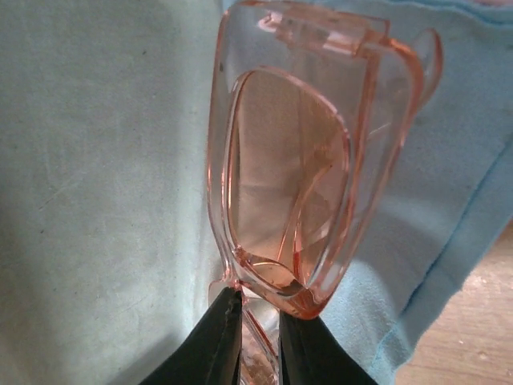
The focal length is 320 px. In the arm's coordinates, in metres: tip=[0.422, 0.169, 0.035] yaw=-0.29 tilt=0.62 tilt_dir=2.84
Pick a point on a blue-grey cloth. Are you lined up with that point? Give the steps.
Blue-grey cloth: pixel (446, 206)
Going straight down, the gripper lands at: (290, 266)
Error right in the picture ≈ 0.039 m
Error up in the picture ≈ 0.034 m
Picture right, in the arm's axes = (cos(yaw), sin(yaw)) = (cos(-0.29), sin(-0.29)) = (0.958, -0.286)
Picture up, in the arm's axes = (-sin(yaw), cos(yaw)) = (0.286, 0.958)
Move = error right · picture right + error up · picture up = 0.039 · (0.958, -0.286) + 0.034 · (0.286, 0.958) = (0.047, 0.021) m
Target = tip + move = (0.422, 0.169) + (0.047, 0.021) = (0.469, 0.190) m
Length of the move = √(0.047² + 0.021²) = 0.051 m
Lined up (within 0.02 m)? 0.051 ≥ 0.02, so no
